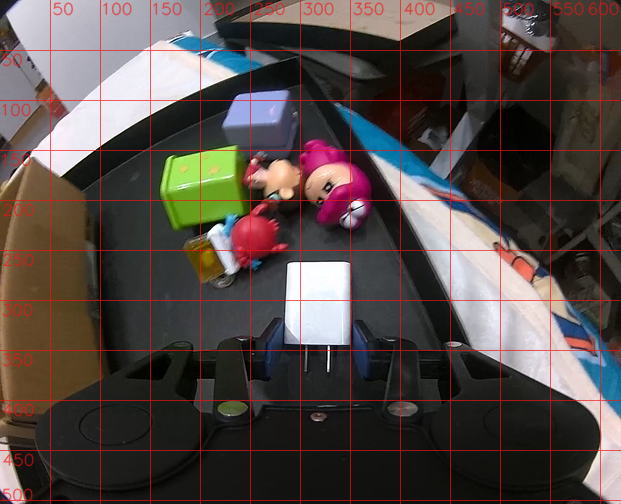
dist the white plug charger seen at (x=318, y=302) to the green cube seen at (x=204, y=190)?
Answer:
9.0 centimeters
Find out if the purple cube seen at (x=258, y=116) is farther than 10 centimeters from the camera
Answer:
Yes
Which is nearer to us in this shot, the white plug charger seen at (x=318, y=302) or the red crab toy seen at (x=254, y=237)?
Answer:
The white plug charger
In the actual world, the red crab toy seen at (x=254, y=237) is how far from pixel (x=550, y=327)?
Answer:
19.3 centimeters
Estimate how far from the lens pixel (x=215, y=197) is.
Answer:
15.7 centimeters
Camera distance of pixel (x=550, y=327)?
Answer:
13.7 centimeters
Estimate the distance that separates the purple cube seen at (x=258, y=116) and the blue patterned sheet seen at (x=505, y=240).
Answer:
18.6 centimeters
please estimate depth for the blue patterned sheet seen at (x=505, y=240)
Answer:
16.9 centimeters
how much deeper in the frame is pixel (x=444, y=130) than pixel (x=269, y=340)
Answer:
47.5 centimeters
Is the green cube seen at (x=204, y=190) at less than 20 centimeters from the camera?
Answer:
Yes
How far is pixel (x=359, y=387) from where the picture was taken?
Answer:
14.5 centimeters
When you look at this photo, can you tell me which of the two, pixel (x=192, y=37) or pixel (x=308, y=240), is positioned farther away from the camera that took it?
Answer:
Pixel (x=192, y=37)
